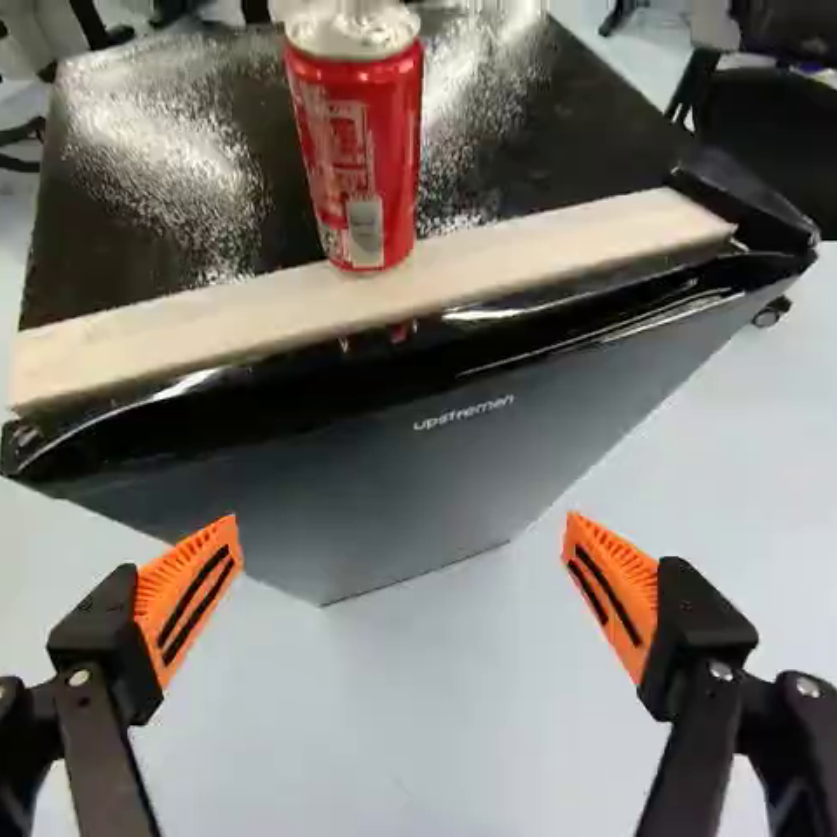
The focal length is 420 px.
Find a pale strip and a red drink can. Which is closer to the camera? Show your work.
Pale strip: at (299, 306), depth: about 22.8 cm
Red drink can: at (353, 61), depth: about 15.3 cm
Comparison: 15.3 < 22.8
Closer: red drink can
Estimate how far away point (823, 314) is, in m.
1.278
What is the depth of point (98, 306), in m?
0.225
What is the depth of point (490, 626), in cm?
88.3
